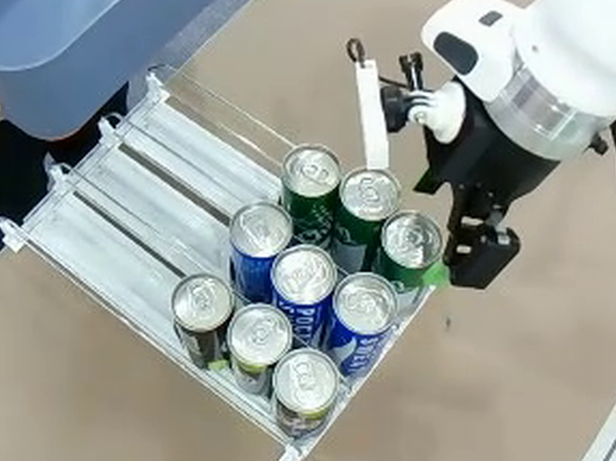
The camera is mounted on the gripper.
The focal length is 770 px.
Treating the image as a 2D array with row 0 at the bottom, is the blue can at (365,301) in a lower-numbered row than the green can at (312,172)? yes
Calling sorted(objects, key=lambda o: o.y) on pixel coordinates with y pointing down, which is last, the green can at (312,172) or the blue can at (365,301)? the blue can
